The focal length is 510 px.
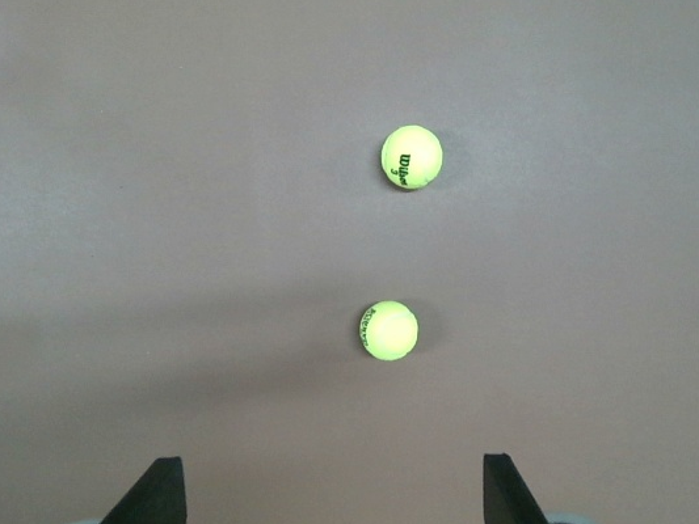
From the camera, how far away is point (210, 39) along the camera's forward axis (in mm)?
595

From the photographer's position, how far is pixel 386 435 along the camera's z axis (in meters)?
0.631

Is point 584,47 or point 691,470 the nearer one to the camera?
point 584,47

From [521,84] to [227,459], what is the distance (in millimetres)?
580

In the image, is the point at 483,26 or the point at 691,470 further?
the point at 691,470

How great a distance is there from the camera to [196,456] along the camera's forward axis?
64.1cm

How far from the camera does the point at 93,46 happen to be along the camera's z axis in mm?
600

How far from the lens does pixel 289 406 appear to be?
2.072 ft

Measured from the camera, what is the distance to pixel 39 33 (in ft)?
1.972

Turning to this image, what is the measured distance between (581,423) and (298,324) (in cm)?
37.7

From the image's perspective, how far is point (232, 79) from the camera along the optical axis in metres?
0.598

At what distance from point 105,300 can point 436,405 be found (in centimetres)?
42.7

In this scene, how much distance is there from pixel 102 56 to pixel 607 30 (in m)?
0.582

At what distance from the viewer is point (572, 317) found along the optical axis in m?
0.609

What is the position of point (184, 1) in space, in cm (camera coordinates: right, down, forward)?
(-18.8, -29.6, 59.2)

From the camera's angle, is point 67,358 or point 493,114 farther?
point 67,358

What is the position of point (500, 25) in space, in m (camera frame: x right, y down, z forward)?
(0.173, -0.270, 0.581)

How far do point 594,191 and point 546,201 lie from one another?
0.192 ft

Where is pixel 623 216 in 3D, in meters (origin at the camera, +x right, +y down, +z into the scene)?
(0.328, -0.054, 0.596)

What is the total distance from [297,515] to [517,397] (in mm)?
320

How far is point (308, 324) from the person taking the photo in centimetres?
62.1
